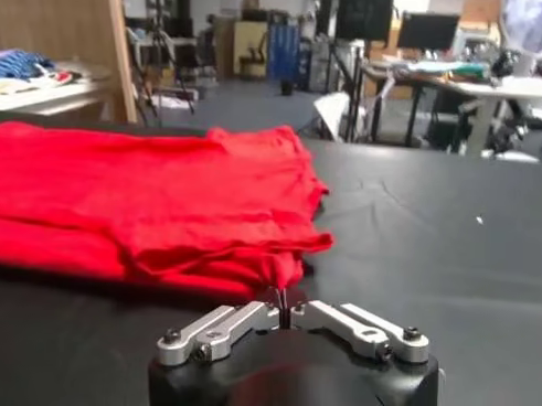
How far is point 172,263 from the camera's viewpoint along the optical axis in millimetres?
249

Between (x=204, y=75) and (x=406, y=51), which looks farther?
(x=204, y=75)

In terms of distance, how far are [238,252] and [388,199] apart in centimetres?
22.9

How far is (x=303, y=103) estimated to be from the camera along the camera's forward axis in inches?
203.55

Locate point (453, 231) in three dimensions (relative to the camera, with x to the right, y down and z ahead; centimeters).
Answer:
(17.5, 2.7, 35.2)

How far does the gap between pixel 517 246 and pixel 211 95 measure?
213.77 inches

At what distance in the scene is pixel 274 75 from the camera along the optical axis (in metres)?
7.080

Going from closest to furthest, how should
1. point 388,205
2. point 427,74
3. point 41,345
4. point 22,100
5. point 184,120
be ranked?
point 41,345, point 388,205, point 22,100, point 427,74, point 184,120

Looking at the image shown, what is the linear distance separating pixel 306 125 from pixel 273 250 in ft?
12.893

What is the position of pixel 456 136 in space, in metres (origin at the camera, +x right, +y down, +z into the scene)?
(1.073, -0.386, 2.125)

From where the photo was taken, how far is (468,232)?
1.158 feet

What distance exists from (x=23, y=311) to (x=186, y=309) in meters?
0.105

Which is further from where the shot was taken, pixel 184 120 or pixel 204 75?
pixel 204 75

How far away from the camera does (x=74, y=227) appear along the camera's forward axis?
29.1 centimetres

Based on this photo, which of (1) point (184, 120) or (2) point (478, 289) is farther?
(1) point (184, 120)

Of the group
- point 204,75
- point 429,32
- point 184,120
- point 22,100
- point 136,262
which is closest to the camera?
point 136,262

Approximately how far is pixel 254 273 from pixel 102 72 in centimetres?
118.3

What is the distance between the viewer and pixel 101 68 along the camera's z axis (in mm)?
1210

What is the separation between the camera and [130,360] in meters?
0.200

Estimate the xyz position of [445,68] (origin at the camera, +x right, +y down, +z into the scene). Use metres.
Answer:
(0.763, -0.587, 1.609)

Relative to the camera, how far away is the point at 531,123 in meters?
1.282

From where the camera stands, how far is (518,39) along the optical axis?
1.285 m

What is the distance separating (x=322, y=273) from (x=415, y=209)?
0.167 m
